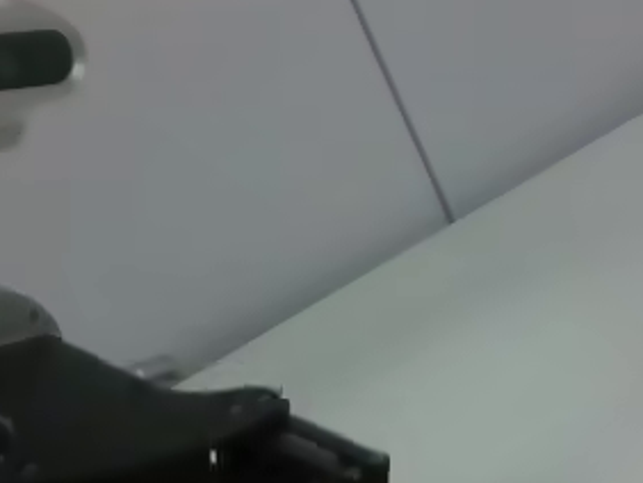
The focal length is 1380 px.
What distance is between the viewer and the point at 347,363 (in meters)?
0.77

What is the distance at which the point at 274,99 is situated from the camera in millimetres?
859

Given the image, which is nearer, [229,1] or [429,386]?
[429,386]

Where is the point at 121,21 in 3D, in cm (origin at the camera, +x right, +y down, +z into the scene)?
(-11.7, -12.8, 82.3)

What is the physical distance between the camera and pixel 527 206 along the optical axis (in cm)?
86.0

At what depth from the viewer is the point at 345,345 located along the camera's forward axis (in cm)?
79.6

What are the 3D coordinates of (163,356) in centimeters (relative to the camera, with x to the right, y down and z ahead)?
(-10.1, 7.3, 87.5)

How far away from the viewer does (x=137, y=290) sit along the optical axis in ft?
2.82

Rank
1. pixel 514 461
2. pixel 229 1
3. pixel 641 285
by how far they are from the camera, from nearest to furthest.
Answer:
1. pixel 514 461
2. pixel 641 285
3. pixel 229 1

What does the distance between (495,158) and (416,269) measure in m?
0.11

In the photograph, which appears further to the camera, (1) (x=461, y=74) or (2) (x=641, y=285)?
(1) (x=461, y=74)

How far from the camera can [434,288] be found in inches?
31.94

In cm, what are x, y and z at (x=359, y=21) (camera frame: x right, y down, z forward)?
(2.3, -13.4, 86.5)

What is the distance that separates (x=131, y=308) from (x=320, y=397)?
6.74 inches

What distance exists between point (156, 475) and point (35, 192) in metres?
0.52

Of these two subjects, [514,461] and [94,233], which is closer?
[514,461]

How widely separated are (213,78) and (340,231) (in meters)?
0.13

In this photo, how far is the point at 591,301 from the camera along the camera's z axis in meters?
0.70

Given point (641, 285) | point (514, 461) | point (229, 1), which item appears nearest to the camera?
point (514, 461)

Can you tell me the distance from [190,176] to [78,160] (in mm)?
69

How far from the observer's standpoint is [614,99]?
926 millimetres

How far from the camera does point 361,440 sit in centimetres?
67.5

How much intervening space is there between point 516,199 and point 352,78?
0.13m
